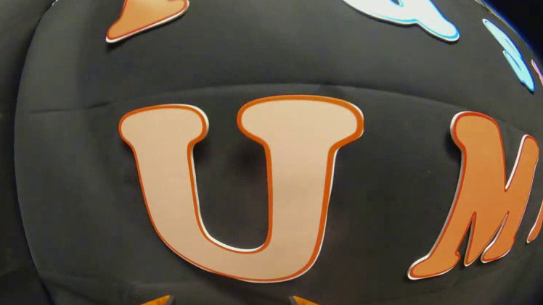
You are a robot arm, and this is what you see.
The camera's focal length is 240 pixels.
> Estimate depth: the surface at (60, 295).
~29.7 centimeters
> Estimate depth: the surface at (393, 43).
~31.3 centimeters
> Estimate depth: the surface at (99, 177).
~36.1 centimeters
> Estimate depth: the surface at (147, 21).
~36.2 centimeters
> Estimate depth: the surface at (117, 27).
~36.3 centimeters
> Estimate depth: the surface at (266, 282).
~34.6 centimeters
